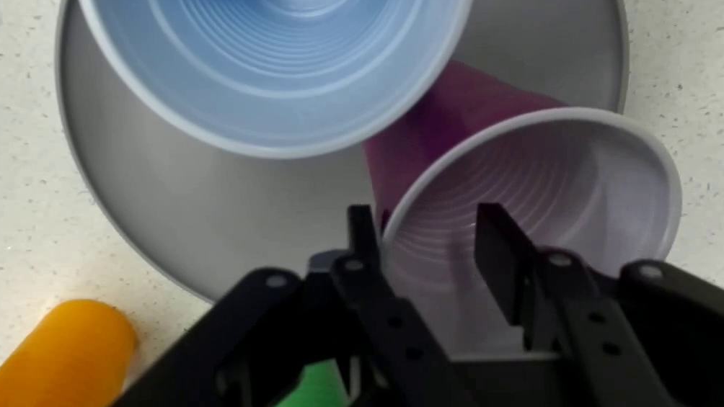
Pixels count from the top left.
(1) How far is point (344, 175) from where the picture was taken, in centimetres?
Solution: 27.3 cm
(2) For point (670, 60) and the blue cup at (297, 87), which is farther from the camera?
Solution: point (670, 60)
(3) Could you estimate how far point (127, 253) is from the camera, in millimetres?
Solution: 301 mm
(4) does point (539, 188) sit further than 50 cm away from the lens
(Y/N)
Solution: N
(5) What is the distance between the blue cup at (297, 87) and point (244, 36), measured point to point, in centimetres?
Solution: 3.7 cm
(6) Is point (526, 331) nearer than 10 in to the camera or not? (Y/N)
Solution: Y
